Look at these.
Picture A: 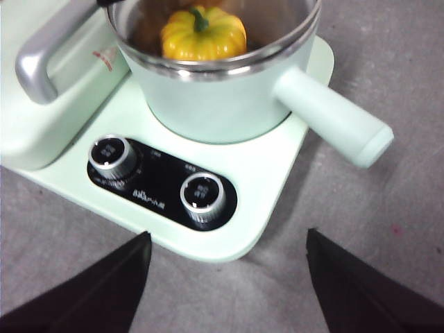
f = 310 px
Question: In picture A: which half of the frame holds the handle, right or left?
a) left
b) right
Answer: b

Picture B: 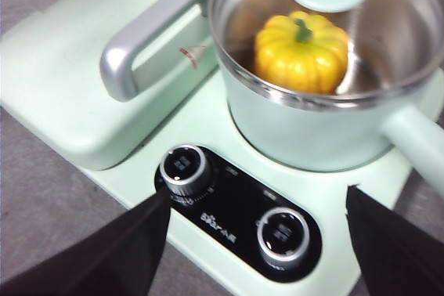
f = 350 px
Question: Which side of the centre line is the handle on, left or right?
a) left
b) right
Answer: a

